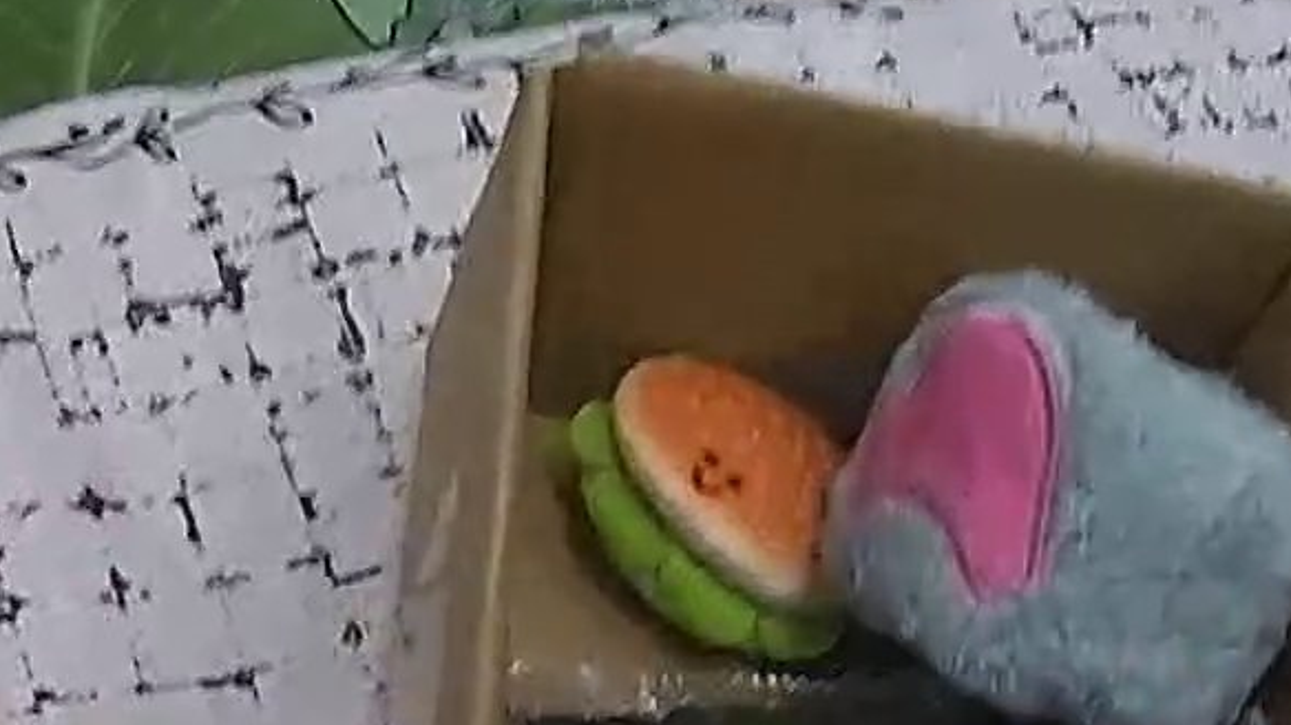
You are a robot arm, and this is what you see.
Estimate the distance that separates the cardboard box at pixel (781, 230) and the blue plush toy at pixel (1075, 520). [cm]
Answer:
8.0 centimeters.
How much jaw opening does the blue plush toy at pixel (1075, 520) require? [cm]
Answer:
7.9 centimeters.
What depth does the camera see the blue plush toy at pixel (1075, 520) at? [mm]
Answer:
247 millimeters.
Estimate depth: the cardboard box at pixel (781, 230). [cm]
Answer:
29.0 centimeters.
